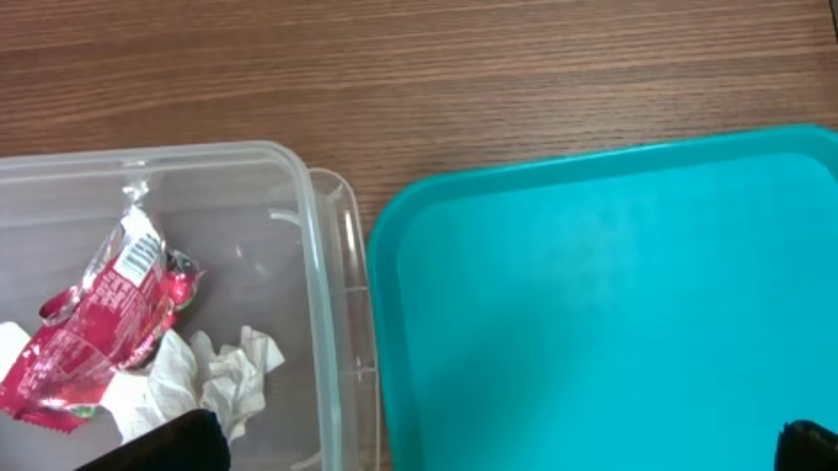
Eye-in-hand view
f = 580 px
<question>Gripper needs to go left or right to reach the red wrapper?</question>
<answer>Confirmed: left.</answer>
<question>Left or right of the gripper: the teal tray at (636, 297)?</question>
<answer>Right!</answer>
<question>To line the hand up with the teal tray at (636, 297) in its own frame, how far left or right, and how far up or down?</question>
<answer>You'd move 80 millimeters right and 111 millimeters down.</answer>
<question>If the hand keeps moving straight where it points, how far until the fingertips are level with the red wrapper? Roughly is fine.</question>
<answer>177 millimeters from the fingertips.</answer>
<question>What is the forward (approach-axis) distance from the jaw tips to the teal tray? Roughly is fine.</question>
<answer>Approximately 221 millimeters.</answer>
